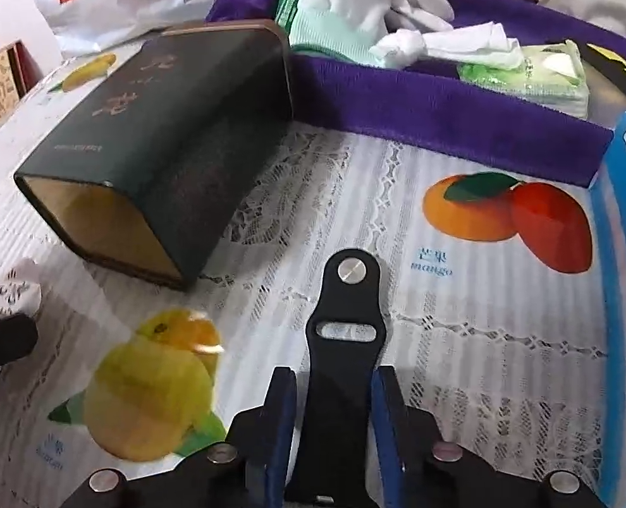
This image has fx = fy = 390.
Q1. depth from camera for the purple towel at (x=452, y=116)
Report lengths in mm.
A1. Estimated at 168 millimetres.

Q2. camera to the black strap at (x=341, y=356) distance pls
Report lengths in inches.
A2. The camera is 5.0 inches from the black strap at (x=341, y=356).

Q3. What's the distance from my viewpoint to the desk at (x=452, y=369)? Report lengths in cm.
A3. Close to 12.3 centimetres.

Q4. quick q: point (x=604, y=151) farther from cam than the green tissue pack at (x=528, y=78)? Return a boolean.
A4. False

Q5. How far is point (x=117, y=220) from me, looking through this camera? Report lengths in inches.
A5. Roughly 4.8 inches.

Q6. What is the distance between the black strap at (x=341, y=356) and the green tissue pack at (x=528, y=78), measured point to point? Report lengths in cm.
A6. Looks like 17.5 centimetres.

